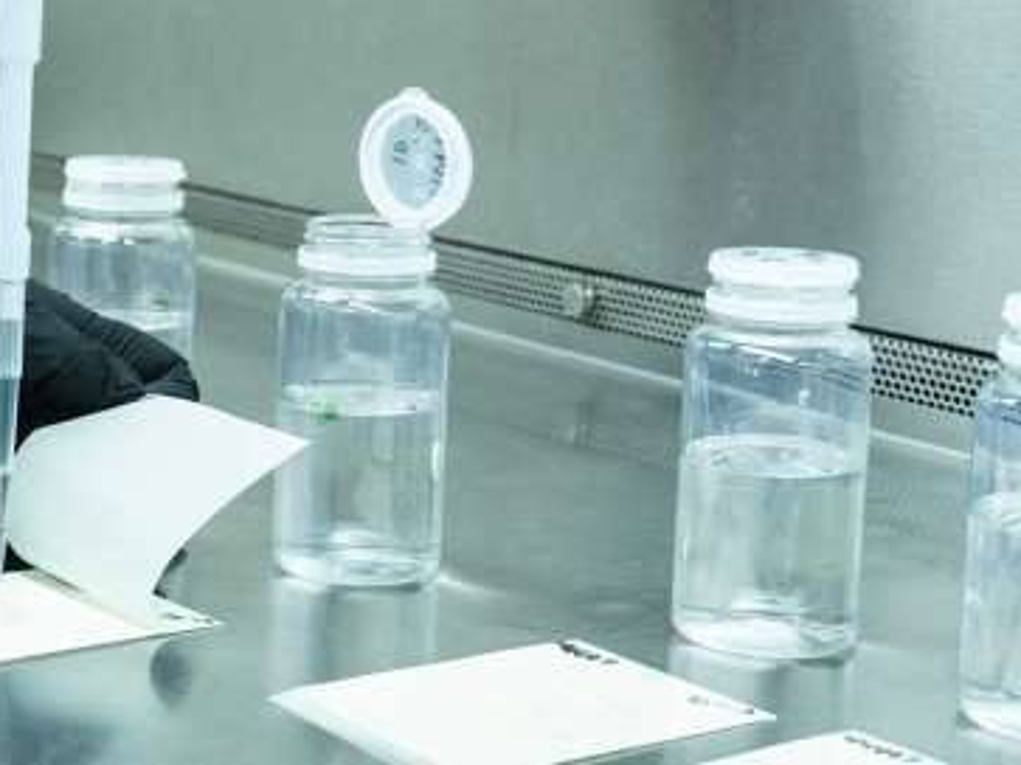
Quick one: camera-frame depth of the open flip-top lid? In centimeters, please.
~112.9 cm

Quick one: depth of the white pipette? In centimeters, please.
~100.4 cm

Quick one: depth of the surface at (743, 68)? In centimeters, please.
~128.0 cm

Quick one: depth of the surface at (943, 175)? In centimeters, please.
~120.0 cm

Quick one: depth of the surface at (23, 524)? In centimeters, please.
~103.2 cm

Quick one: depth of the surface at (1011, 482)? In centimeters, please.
~95.7 cm

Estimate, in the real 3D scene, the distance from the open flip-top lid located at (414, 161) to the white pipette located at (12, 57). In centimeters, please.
~16.8 cm

